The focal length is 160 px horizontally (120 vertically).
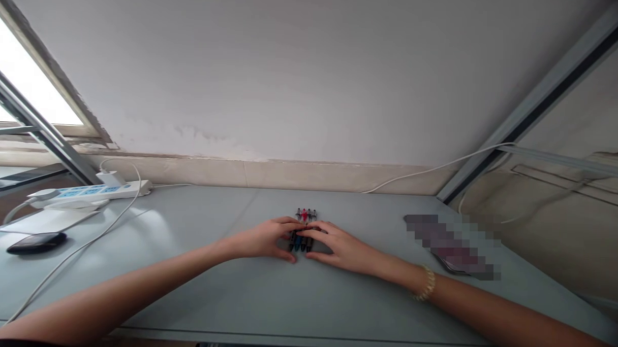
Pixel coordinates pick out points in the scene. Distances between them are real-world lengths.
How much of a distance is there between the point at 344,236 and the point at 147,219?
751mm

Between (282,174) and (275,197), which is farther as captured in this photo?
(275,197)

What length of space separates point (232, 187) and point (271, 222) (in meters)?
0.321

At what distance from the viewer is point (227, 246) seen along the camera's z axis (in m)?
0.214

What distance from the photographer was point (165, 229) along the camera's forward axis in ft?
1.947

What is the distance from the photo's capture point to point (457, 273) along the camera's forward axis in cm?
30.6

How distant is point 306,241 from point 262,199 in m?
0.293

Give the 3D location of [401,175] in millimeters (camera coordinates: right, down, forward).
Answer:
(280, 9, 521)

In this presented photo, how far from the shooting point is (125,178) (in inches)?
16.57

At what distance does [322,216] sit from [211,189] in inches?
15.98

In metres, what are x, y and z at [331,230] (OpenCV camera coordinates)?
(0.040, 0.142, 0.298)

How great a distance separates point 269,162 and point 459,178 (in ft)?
1.796

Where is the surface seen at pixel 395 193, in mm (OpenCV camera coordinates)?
(284, 87, 560)

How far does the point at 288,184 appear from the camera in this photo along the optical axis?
513 mm

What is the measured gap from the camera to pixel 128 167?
0.429 m

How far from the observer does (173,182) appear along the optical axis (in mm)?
507

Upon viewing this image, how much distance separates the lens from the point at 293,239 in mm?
319

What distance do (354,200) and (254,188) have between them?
1.126ft

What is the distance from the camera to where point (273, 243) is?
254mm
